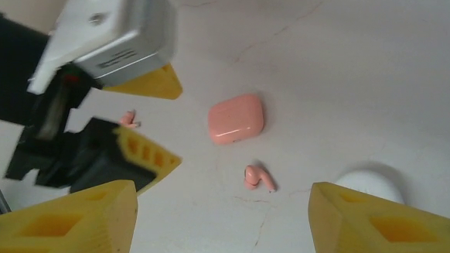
### The pink charging case seen at (236,117) right or left of gripper?
right

### The pink charging case seen at (236,117) doesn't move. Which direction in the frame, up or down, does the earbud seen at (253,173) have to travel to reach it?
up

### On which side of the gripper's jaws does the earbud appear in the photo, left or right?
right

